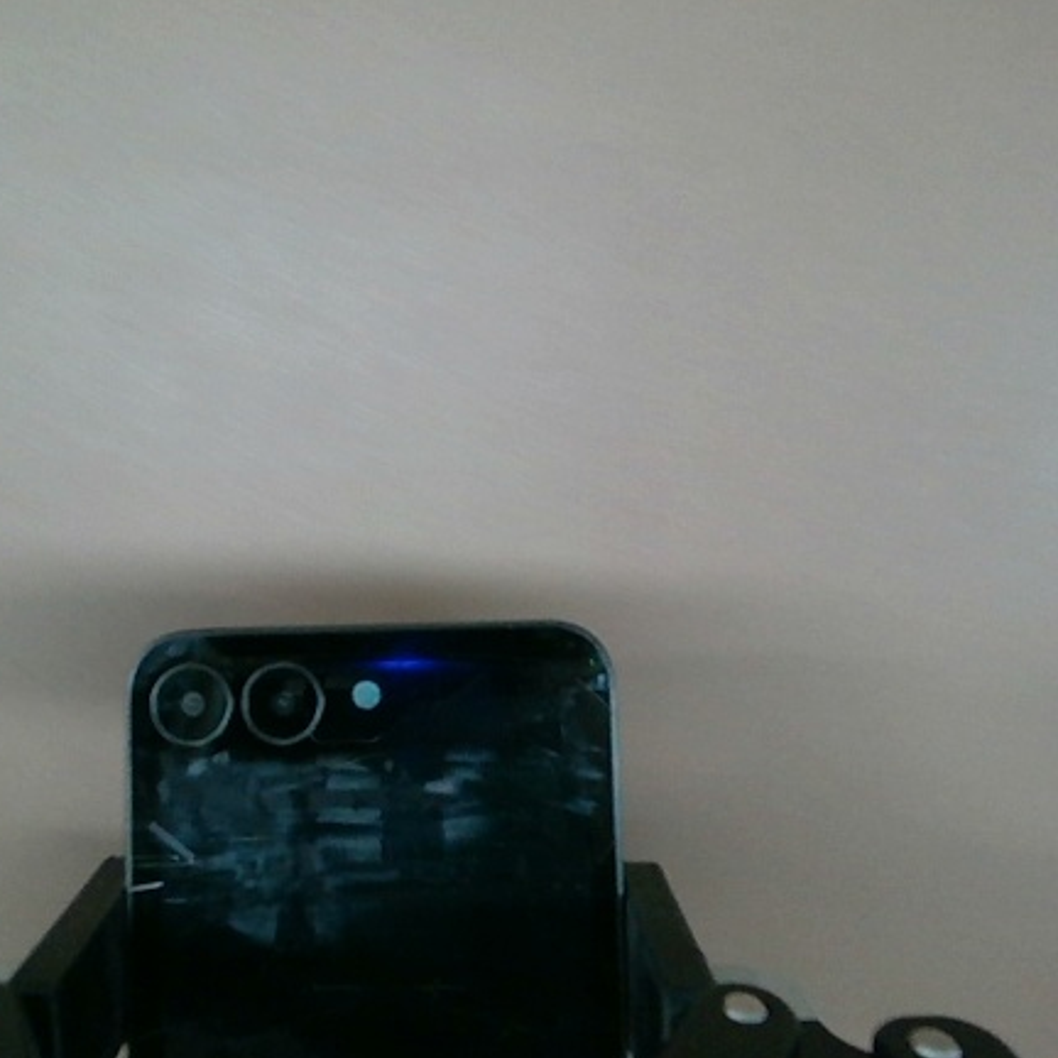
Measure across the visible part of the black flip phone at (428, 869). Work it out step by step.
Physical span ≈ 7.0 cm
Endpoints: (129, 876), (621, 866)
Apparent span = sqrt((621 - 129)^2 + (876 - 866)^2) = 492 px
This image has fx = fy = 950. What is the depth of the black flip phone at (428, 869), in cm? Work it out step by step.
Distance from the camera = focal length * physical span / apparent span = 950 * 7.0 / 492 = 13.5 cm
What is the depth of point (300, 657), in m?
0.137
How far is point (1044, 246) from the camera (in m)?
0.220
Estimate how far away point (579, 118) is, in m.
0.209
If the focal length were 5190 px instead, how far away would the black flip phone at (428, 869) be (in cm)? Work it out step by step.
Distance from the camera = focal length * physical span / apparent span = 5190 * 7.0 / 492 = 73.8 cm
